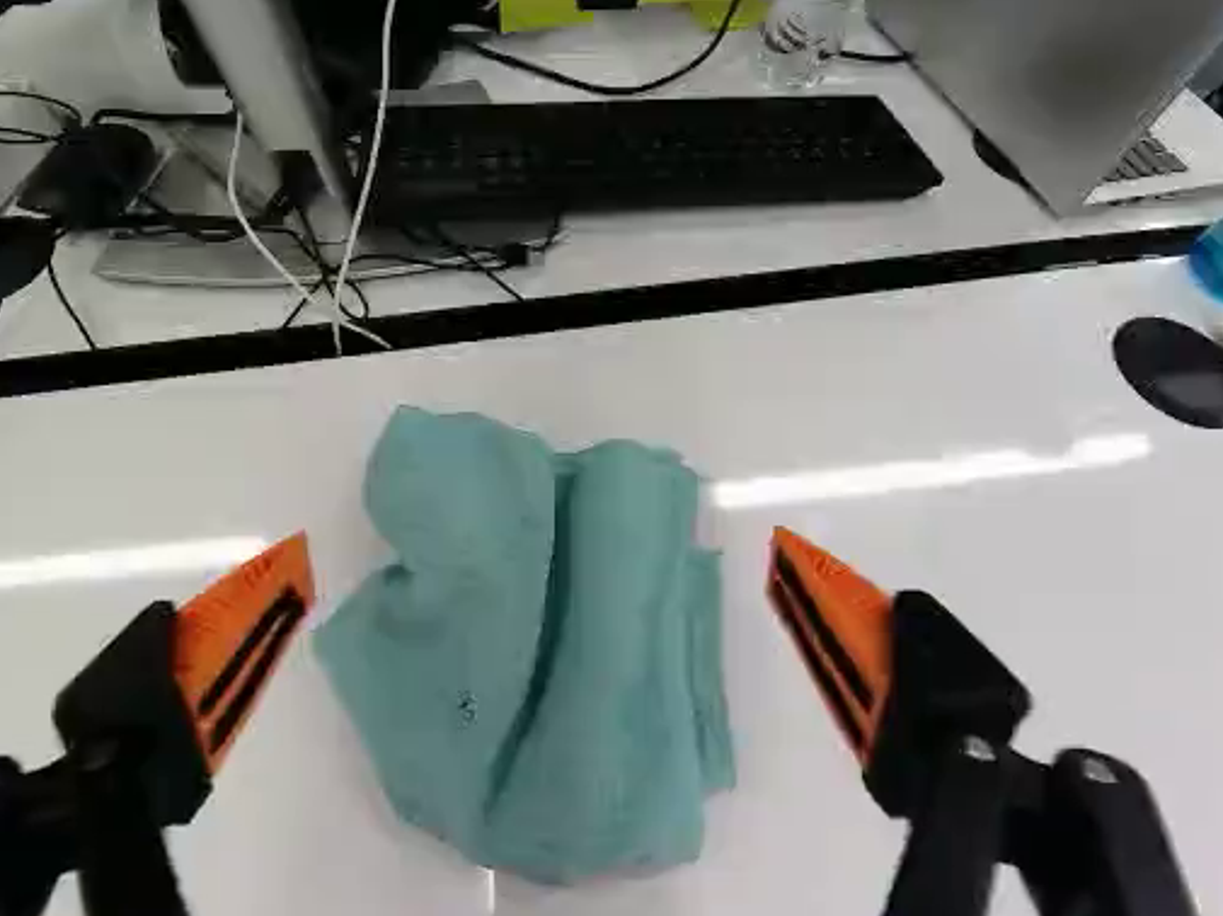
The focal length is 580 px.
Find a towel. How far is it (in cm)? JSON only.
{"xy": [524, 672], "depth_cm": 26.7}
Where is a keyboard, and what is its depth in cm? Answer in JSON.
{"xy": [541, 158], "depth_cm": 43.5}
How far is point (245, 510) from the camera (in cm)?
33.7
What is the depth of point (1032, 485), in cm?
34.4
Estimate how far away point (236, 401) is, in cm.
37.3
